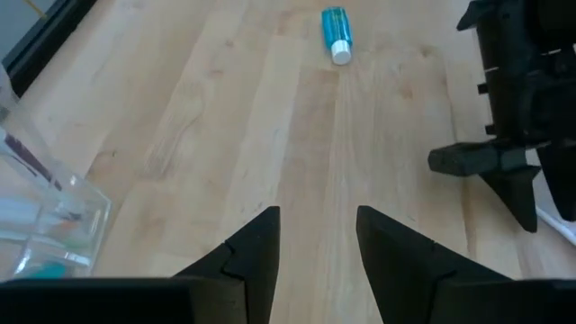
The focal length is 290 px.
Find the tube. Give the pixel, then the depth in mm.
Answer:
(336, 32), 372 mm

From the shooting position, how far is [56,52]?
1.143 ft

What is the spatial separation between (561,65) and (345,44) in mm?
211

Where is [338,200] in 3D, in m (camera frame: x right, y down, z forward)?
(0.047, 0.035, 0.285)

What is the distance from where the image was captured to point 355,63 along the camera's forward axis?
373 millimetres

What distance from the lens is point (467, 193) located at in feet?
0.972

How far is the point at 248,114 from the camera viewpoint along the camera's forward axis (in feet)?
1.066

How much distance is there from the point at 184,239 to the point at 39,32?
1.013 feet

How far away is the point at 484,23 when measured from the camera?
0.245m

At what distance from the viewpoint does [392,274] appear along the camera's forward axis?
7.7 cm

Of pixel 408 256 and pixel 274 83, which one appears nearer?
pixel 408 256

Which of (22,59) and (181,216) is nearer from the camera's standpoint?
(181,216)

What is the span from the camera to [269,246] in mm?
82

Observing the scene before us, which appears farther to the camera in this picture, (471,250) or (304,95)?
(304,95)

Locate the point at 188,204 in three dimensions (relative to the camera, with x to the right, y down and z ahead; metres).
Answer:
(-0.095, 0.038, 0.273)

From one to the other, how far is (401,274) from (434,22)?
0.456 metres

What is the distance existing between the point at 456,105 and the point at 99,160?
1.318 ft

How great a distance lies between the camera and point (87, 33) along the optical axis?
36.6 centimetres
